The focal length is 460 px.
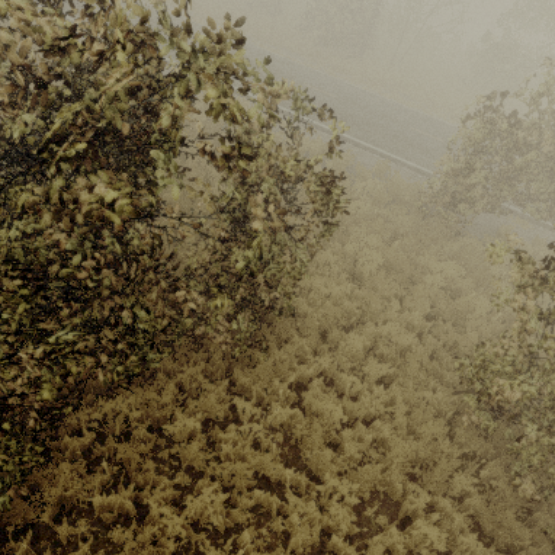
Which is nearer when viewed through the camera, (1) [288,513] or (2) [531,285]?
(1) [288,513]

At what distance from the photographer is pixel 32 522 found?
5.00 metres

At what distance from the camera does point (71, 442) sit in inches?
221

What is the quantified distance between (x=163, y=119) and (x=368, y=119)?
17.6 metres

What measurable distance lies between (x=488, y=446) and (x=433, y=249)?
6.13 metres

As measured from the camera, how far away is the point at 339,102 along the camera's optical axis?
20964 millimetres

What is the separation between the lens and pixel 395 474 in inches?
252

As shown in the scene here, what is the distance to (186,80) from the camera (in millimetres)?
3478

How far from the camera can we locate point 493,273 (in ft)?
39.4

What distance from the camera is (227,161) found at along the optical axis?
170 inches

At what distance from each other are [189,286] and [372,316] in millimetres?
4392

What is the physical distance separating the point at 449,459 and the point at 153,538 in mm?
4749

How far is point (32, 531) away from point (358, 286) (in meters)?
7.84

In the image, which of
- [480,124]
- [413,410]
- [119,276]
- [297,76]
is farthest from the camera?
[297,76]

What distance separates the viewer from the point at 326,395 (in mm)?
7211

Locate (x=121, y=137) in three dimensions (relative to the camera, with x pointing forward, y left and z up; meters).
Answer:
(4.21, 1.36, 1.18)

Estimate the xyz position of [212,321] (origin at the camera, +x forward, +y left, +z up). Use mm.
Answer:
(6977, 990, -708)

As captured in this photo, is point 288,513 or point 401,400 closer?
point 288,513

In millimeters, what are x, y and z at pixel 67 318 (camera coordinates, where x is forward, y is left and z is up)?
(4939, 2289, -471)

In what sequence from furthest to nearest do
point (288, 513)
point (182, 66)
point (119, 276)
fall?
1. point (288, 513)
2. point (119, 276)
3. point (182, 66)

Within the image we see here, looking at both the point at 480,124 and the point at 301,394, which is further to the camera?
the point at 480,124

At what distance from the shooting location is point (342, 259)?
422 inches

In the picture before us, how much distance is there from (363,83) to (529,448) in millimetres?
22893
